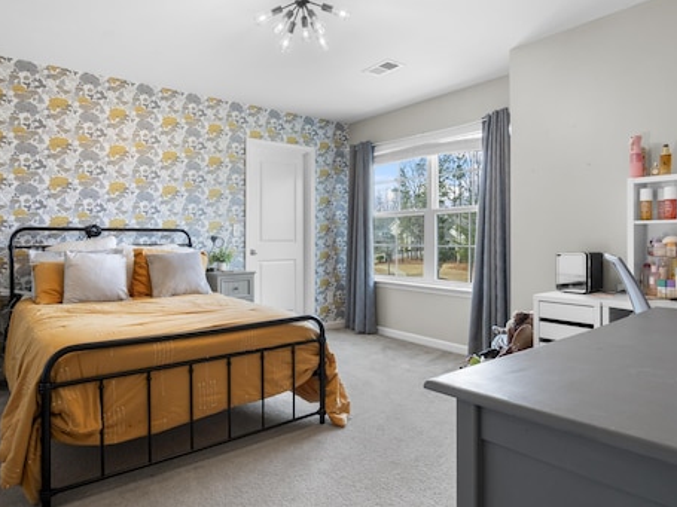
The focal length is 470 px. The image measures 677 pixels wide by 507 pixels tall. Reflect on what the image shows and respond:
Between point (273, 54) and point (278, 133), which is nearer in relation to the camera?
point (273, 54)

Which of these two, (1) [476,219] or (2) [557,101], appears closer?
(2) [557,101]

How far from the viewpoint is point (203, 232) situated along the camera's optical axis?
4.57 meters

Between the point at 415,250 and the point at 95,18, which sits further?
the point at 415,250

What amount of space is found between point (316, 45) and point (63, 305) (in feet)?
8.37

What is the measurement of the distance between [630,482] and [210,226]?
4.38 metres

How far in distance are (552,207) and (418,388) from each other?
1620mm

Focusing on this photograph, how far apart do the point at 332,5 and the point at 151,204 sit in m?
2.42

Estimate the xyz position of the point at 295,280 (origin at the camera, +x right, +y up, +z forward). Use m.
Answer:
(-0.51, -0.31, 5.41)

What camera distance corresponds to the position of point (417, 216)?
16.8 ft

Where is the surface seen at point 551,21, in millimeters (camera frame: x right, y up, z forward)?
(1386, 1522, 3172)

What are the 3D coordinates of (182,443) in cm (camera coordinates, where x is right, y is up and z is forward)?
(-84, -102, 245)

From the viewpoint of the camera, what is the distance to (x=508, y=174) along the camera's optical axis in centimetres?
400

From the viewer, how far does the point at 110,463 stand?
7.24ft

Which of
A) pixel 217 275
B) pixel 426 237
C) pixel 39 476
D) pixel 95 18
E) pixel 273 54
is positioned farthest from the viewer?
pixel 426 237

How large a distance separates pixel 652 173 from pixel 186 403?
2967 mm

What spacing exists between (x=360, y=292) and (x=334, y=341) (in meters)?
0.69

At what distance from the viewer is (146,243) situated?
4178 mm

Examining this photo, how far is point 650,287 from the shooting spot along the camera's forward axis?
2884 mm

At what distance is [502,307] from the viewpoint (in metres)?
3.97

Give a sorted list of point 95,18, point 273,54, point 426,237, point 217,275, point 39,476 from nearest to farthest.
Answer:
point 39,476
point 95,18
point 273,54
point 217,275
point 426,237

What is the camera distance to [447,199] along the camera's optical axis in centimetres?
484

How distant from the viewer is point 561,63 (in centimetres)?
336
